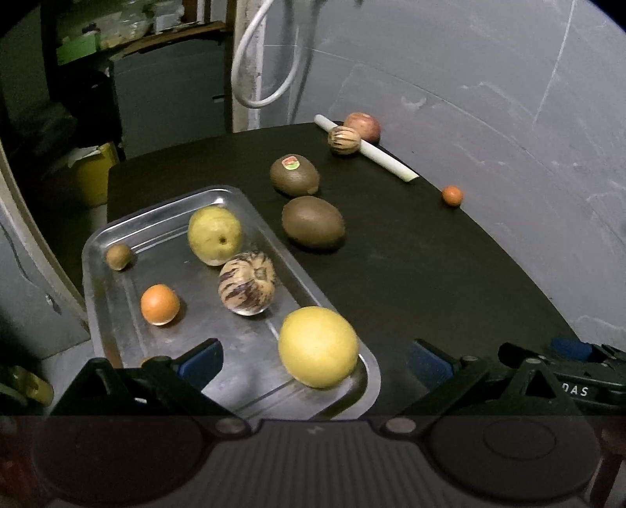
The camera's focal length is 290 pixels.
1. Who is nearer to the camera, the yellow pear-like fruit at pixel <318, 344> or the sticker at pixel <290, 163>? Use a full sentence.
In this photo, of the yellow pear-like fruit at pixel <318, 344> and the sticker at pixel <290, 163>, the one closer to the camera is the yellow pear-like fruit.
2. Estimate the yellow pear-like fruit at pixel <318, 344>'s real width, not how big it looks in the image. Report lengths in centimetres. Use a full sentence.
The yellow pear-like fruit at pixel <318, 344> is approximately 6 cm in width.
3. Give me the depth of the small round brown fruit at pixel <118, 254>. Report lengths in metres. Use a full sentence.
The camera sees the small round brown fruit at pixel <118, 254> at a depth of 0.25 m.
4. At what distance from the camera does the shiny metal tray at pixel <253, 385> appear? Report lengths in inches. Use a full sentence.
The shiny metal tray at pixel <253, 385> is at a depth of 8 in.
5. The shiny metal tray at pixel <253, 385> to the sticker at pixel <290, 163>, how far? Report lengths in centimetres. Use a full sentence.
In the real scene, the shiny metal tray at pixel <253, 385> and the sticker at pixel <290, 163> are separated by 26 cm, point to point.
